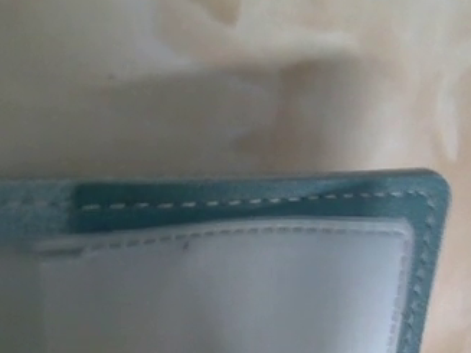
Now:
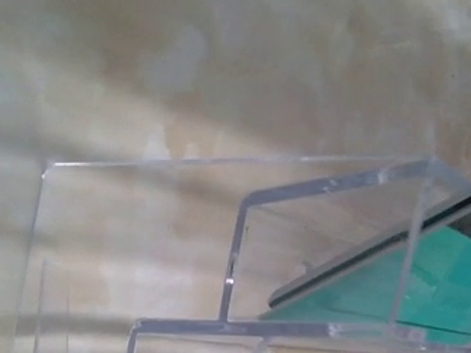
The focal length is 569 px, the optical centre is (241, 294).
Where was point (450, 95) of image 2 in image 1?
out of view
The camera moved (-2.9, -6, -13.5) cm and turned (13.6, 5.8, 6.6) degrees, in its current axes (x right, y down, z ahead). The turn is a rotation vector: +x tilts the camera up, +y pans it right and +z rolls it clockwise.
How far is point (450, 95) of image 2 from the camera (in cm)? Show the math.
In image 1: out of view, so can't triangulate
Estimated depth ~ 28.1 cm
